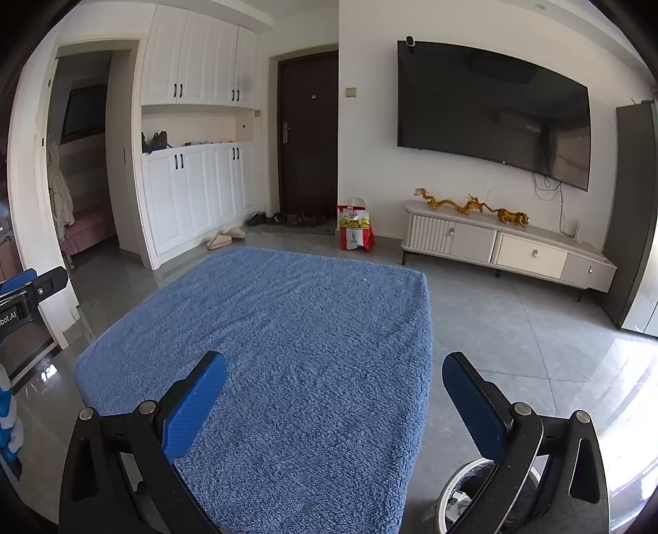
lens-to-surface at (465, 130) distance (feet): 4.4
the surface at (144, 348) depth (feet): 1.1
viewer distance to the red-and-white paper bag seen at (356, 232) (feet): 6.0
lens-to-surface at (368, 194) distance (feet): 6.2
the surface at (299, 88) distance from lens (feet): 7.2
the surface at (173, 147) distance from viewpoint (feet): 5.7
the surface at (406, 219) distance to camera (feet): 6.0
